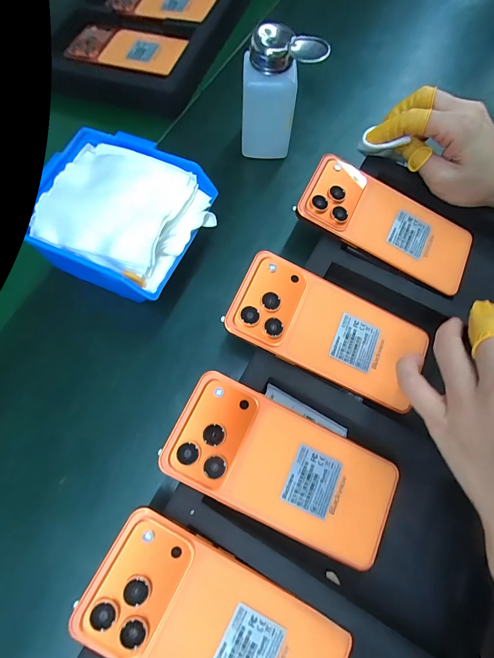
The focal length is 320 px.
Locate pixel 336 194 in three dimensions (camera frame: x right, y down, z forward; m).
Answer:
(0.080, -0.121, 0.287)

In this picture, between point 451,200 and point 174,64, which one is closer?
point 451,200

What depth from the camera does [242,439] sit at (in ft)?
0.75

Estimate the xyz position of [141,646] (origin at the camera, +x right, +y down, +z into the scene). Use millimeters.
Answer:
(-62, 188, 190)

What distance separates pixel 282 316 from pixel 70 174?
21.3 cm

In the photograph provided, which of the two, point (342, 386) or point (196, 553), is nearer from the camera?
point (196, 553)

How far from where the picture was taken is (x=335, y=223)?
283 mm

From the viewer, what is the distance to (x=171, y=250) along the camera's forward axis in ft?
0.89

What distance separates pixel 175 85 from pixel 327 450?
43.5 centimetres

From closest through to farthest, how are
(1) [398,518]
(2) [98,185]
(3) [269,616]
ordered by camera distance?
(3) [269,616], (1) [398,518], (2) [98,185]

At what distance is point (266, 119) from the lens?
0.32 m

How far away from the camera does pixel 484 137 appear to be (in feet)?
0.87

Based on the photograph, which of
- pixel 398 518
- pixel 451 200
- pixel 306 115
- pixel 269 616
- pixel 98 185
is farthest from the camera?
pixel 306 115

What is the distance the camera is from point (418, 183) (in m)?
0.30

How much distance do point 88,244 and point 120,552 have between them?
0.711ft

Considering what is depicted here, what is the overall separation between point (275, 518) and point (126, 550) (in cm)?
9.7

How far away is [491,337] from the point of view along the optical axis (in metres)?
0.17

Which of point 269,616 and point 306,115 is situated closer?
point 269,616

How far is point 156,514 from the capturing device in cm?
21.0

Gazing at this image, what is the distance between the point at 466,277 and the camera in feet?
0.96

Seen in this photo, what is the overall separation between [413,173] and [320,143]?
0.12 metres

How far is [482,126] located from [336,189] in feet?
0.41

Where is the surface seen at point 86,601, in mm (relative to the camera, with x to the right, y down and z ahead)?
(-96, 164, 193)
